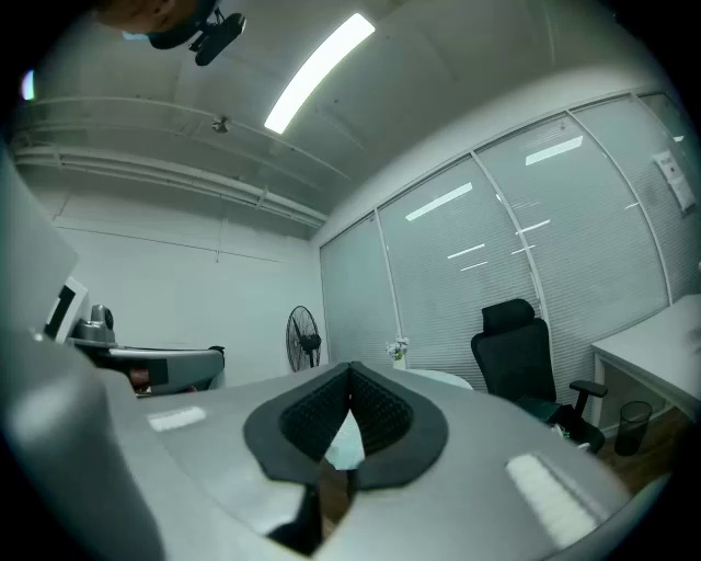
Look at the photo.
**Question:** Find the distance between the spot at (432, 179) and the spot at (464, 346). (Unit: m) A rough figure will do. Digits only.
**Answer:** 1.4

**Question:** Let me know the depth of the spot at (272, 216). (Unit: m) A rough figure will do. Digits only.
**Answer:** 2.4

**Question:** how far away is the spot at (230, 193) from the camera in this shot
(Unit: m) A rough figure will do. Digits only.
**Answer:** 1.6

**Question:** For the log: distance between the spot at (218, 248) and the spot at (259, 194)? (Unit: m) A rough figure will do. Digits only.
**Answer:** 0.8

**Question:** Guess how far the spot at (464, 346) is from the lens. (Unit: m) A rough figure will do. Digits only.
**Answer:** 1.0

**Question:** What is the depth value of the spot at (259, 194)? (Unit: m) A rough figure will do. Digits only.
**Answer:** 1.7

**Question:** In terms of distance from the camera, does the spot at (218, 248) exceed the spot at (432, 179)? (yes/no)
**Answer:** yes

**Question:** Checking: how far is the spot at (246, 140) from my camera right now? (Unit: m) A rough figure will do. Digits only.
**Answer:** 1.7

